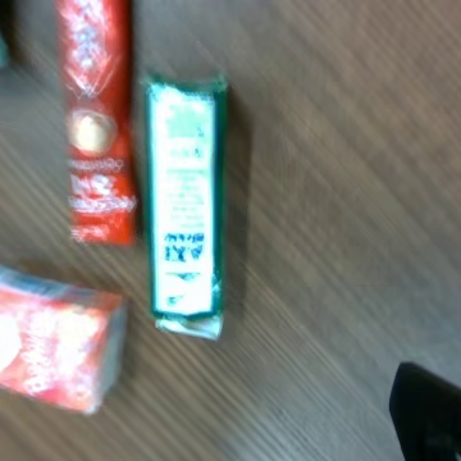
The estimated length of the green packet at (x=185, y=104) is 105 mm.
